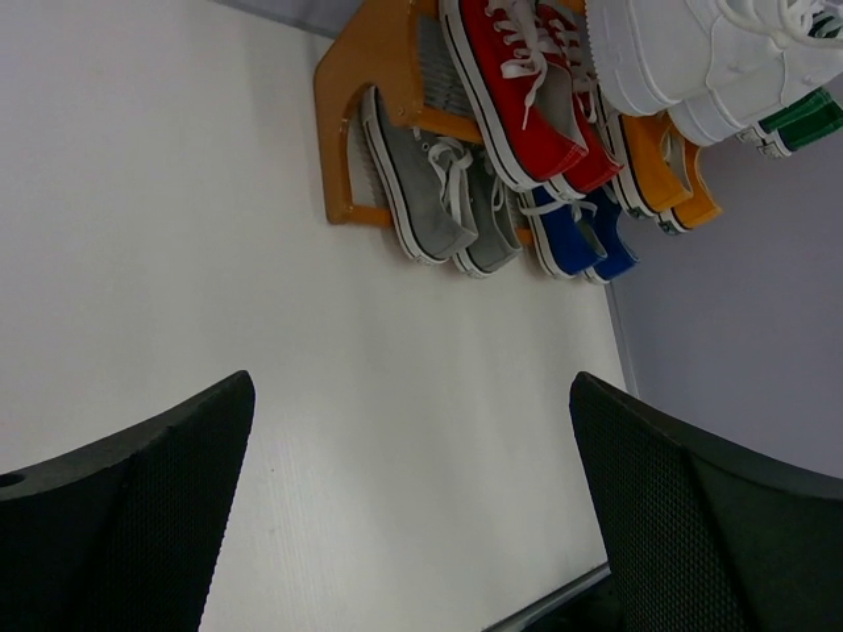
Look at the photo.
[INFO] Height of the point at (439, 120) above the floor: 159mm
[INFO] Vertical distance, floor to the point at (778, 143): 310mm
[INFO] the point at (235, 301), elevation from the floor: 0mm
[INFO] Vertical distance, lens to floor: 473mm
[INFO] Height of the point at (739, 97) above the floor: 345mm
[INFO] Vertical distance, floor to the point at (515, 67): 213mm
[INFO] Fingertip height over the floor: 350mm
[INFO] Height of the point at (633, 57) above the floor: 314mm
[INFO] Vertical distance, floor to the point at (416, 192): 61mm
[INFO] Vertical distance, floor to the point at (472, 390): 0mm
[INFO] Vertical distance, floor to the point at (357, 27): 100mm
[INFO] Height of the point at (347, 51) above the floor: 79mm
